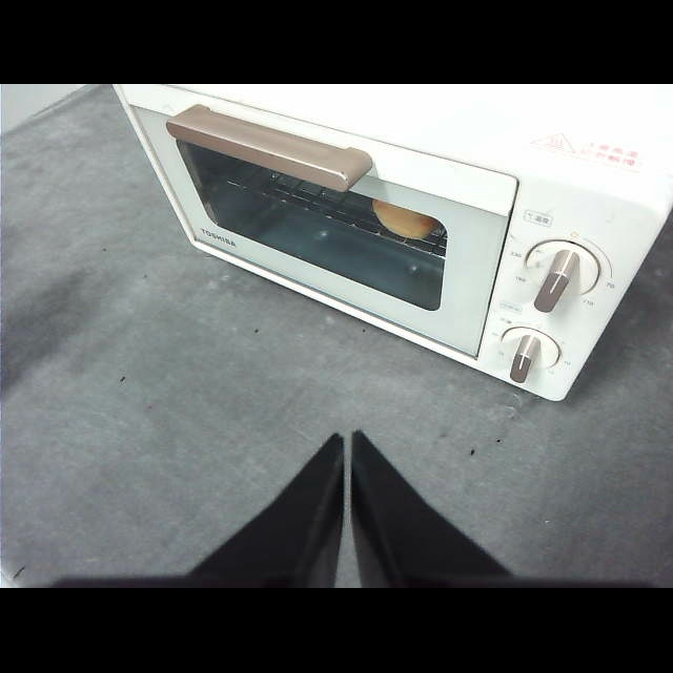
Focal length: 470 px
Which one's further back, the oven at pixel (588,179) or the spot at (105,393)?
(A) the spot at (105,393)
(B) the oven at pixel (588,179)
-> (A)
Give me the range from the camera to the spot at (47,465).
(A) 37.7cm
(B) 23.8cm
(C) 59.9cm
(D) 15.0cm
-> (A)
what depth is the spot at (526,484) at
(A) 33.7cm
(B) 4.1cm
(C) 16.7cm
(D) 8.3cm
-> (A)
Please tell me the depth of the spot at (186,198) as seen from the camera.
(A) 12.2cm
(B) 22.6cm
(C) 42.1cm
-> (C)
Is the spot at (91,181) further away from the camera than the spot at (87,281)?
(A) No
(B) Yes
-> (B)
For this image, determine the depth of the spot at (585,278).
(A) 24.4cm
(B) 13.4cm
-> (A)
